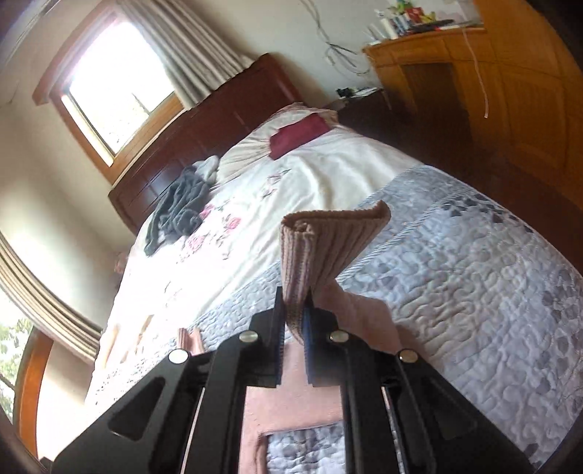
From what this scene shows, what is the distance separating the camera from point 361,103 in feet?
4.122

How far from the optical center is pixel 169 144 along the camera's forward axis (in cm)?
145.1

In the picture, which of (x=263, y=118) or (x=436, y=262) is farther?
(x=263, y=118)

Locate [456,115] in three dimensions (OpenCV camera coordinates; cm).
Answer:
(121.6, -90.2, 114.4)

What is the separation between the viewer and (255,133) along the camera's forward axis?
4.171 feet

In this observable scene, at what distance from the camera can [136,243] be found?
4.641 ft

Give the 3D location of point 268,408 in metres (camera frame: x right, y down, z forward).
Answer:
(-0.034, 0.255, 0.261)

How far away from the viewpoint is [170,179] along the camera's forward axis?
157.4 cm

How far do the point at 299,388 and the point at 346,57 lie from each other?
2046 mm

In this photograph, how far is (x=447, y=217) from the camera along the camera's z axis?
0.303 metres

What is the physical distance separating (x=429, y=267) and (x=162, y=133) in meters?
1.857

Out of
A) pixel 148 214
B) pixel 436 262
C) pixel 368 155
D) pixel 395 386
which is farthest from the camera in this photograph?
pixel 148 214

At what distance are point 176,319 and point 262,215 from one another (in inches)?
17.81

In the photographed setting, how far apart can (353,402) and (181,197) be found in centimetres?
138.5

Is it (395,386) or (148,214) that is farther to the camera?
(148,214)

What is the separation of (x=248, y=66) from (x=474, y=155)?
1.645 metres

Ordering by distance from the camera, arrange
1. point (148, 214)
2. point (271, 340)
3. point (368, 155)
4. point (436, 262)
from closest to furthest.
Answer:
point (271, 340), point (436, 262), point (368, 155), point (148, 214)

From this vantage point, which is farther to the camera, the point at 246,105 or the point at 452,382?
the point at 246,105

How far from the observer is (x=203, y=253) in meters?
0.813

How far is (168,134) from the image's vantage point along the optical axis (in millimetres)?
1418

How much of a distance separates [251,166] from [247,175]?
89 millimetres

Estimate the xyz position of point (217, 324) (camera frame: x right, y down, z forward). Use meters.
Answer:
(-0.181, 0.212, 0.496)

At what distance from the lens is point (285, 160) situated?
0.937m
